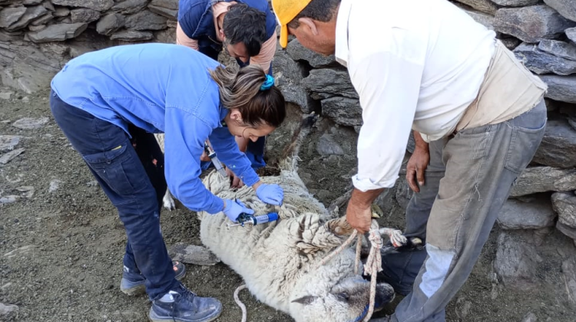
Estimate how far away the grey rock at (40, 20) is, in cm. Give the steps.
Opposite edges: (29, 24), (51, 12)
Real size: about 35.5 cm
Apparent size = sqrt((51 - 29)^2 + (24 - 12)^2) = 25 px
Focal length: about 450 px
Depth = focal length * real size / apparent size = 450 * 35.5 / 25 = 639.0 cm
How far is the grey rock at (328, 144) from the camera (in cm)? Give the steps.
Opposite edges: (316, 149), (343, 149)
Real size: about 30.6 cm
Apparent size = 343 - 316 = 27 px
Depth = focal length * real size / apparent size = 450 * 30.6 / 27 = 510.0 cm
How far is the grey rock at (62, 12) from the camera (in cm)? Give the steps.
Opposite edges: (52, 13), (70, 12)
Real size: about 24.3 cm
Apparent size = sqrt((70 - 52)^2 + (13 - 12)^2) = 18 px
Depth = focal length * real size / apparent size = 450 * 24.3 / 18 = 607.5 cm
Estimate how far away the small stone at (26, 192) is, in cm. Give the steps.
Opposite edges: (16, 189), (35, 189)
Real size: about 19.0 cm
Apparent size = 35 - 16 = 19 px
Depth = focal length * real size / apparent size = 450 * 19.0 / 19 = 450.0 cm
